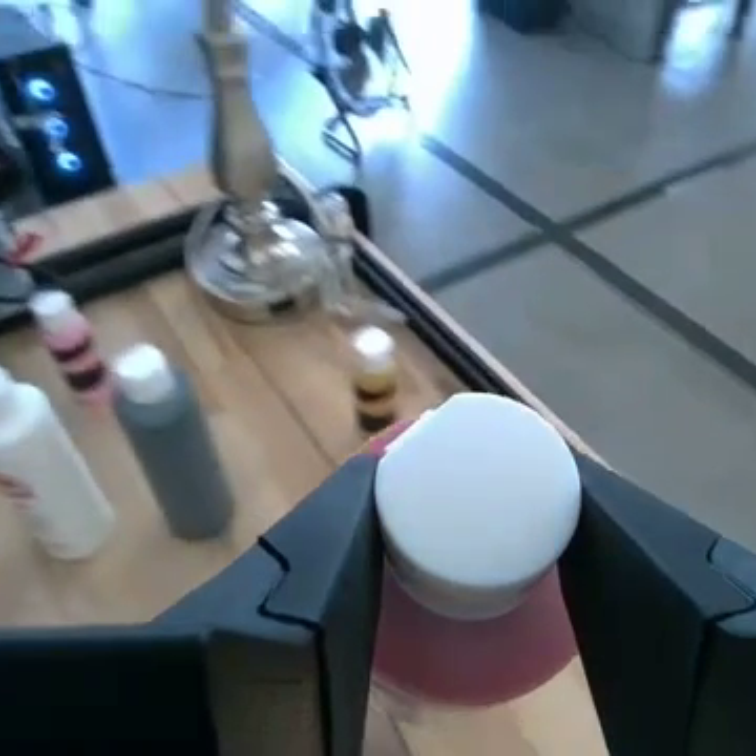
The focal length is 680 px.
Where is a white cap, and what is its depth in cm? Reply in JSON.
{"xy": [148, 381], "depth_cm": 38.9}
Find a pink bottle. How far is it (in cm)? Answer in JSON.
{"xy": [68, 332], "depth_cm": 53.1}
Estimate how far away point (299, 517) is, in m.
0.080
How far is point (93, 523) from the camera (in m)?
0.471
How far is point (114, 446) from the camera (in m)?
0.551
